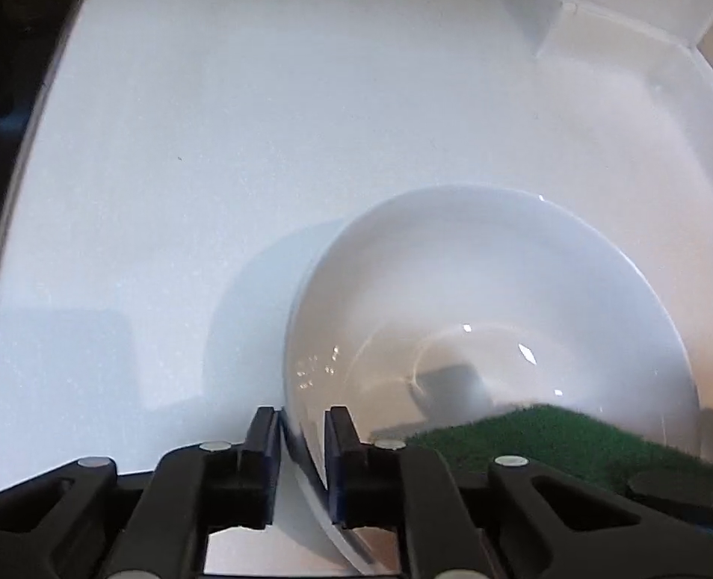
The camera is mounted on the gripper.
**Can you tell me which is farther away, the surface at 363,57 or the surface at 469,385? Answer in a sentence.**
Of the surface at 363,57 and the surface at 469,385, the camera is farther from the surface at 363,57.

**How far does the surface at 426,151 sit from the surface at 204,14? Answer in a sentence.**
A string stretched from the surface at 204,14 to the surface at 426,151 would measure 6.9in.

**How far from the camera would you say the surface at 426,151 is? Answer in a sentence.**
The camera depth at the surface at 426,151 is 12.5in.

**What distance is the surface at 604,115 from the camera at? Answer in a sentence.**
In camera coordinates, the surface at 604,115 has a depth of 15.7in.

